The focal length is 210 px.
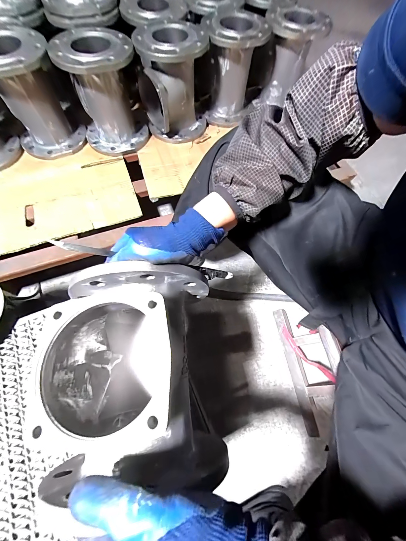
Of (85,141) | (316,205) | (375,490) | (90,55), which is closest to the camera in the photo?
(375,490)

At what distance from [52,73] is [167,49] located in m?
0.472

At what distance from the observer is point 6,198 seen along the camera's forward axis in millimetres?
646

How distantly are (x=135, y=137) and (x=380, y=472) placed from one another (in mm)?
999

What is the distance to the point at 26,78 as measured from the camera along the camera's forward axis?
57.1 cm

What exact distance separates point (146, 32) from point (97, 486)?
983mm

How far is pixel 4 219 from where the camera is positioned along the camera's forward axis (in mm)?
619

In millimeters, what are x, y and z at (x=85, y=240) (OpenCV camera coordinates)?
(-333, -86, 610)

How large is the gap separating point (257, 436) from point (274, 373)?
15.9cm

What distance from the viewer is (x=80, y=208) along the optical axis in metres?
0.637

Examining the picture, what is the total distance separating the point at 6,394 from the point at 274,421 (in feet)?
1.950

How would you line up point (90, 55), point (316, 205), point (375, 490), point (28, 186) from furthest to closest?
point (28, 186) > point (90, 55) > point (316, 205) > point (375, 490)

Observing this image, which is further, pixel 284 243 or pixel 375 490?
pixel 284 243

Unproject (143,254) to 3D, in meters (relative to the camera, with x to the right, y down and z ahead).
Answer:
(-0.070, -0.019, 0.255)

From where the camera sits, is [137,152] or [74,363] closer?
[74,363]

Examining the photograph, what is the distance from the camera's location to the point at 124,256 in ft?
0.879

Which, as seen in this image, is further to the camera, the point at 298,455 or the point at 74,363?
the point at 298,455

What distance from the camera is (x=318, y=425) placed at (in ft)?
1.825

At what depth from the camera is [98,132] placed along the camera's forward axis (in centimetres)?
76.6

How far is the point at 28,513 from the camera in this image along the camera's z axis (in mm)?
331

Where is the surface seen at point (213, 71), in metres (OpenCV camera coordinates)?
(0.038, -0.756, 0.815)

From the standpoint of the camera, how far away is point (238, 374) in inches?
23.85

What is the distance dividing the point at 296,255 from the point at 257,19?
781 millimetres
